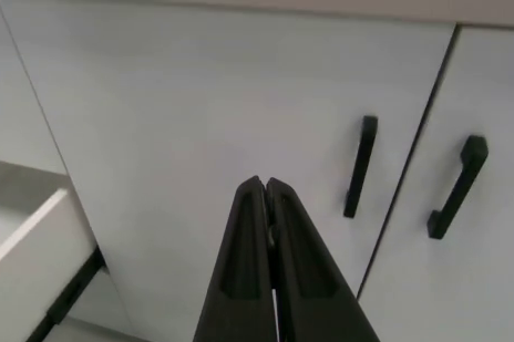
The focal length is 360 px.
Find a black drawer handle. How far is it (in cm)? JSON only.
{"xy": [475, 151], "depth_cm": 24.9}
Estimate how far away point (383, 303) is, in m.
0.419
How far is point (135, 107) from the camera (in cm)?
35.3
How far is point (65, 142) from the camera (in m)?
0.421
